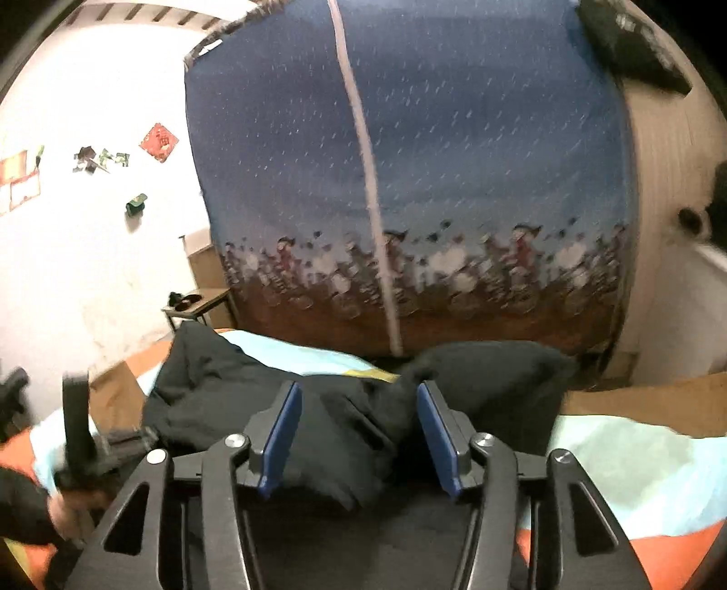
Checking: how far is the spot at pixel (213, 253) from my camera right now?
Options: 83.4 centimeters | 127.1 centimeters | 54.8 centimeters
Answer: 127.1 centimeters
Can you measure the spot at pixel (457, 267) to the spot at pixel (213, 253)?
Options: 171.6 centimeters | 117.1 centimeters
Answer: 117.1 centimeters
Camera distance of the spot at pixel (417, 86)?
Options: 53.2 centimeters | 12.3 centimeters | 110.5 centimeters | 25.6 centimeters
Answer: 53.2 centimeters
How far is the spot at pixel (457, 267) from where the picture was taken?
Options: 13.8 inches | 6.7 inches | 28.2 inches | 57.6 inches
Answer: 28.2 inches
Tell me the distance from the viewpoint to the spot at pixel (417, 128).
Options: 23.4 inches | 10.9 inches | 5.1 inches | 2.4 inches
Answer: 23.4 inches
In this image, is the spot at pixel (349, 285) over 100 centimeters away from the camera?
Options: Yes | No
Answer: No
